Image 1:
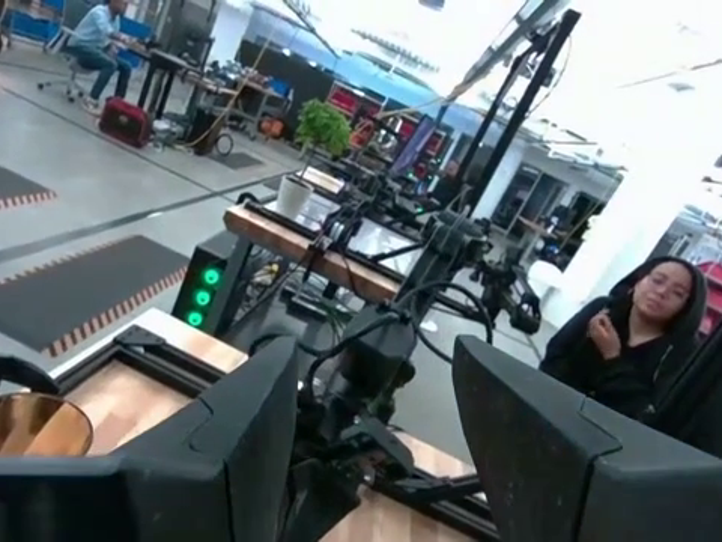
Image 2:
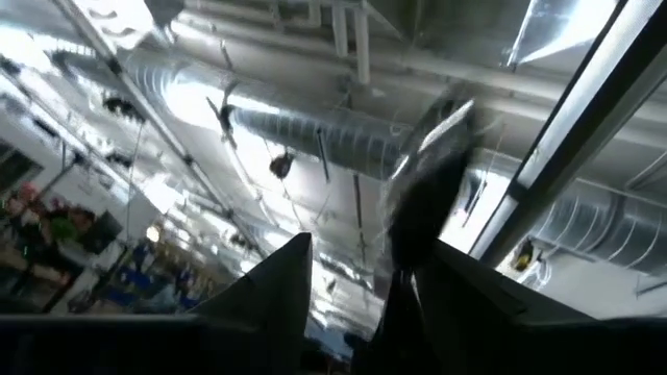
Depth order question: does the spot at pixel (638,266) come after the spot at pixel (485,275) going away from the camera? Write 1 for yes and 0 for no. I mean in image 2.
1
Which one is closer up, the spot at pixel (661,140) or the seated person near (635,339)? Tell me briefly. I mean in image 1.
The seated person near (635,339), it seems.
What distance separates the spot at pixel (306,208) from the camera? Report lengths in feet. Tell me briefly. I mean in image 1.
Estimated at 6.7ft.
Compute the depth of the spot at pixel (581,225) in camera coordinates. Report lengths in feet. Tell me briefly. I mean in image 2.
6.7ft, roughly.
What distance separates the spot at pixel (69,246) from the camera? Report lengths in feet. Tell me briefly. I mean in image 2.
11.9ft, roughly.
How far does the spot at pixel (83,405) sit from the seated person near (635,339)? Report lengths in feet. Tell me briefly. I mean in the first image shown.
Roughly 5.4ft.
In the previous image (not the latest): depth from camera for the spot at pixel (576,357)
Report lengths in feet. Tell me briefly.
Roughly 5.7ft.
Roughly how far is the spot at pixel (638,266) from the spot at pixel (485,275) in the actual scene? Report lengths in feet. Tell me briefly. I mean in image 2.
About 9.0ft.
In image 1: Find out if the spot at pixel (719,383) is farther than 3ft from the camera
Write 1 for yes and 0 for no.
0
